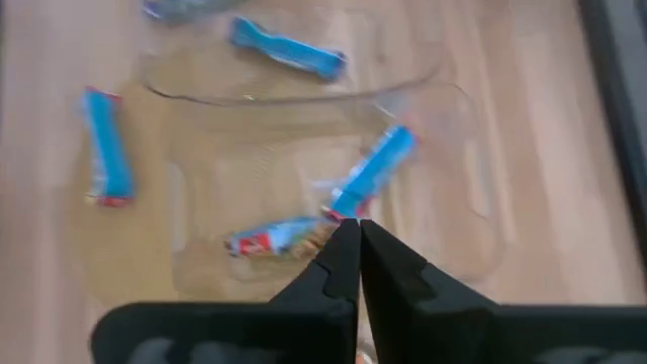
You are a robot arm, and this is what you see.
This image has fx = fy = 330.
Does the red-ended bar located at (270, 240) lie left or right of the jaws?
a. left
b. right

a. left

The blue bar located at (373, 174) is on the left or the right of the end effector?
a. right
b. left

a. right

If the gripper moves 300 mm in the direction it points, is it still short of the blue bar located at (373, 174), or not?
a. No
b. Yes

a. No

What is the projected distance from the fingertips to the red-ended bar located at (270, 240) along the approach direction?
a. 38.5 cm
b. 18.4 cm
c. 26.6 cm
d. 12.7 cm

b. 18.4 cm

